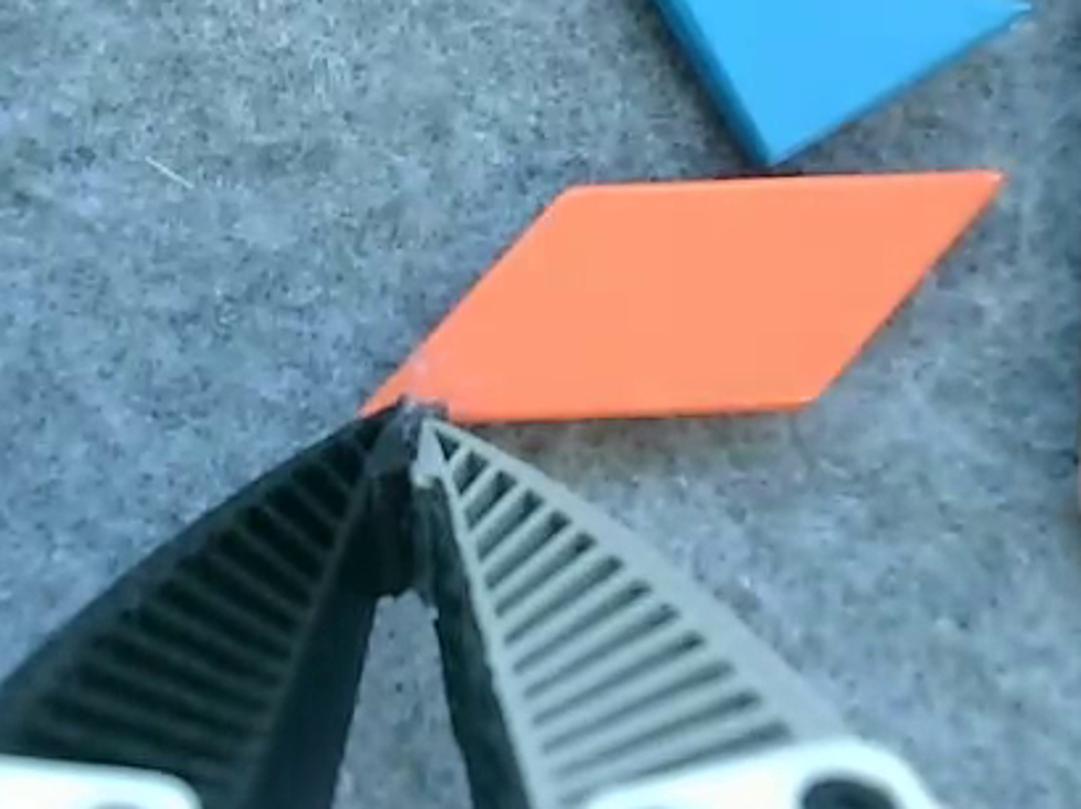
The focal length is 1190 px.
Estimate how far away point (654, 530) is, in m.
0.134
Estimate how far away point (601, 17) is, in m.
0.140
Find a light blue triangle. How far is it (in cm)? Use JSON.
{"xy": [804, 25], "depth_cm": 13.0}
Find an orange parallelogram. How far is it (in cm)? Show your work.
Location: (699, 297)
Endpoints: (678, 180), (687, 412)
Size in pixels = √((687 − 678)² + (412 − 180)²) = 232 px
Physical size ≈ 2.5 cm
Depth = focal length × physical size / size in pixels = 1190 × 2.5 / 232 = 12.8 cm
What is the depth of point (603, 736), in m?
0.081
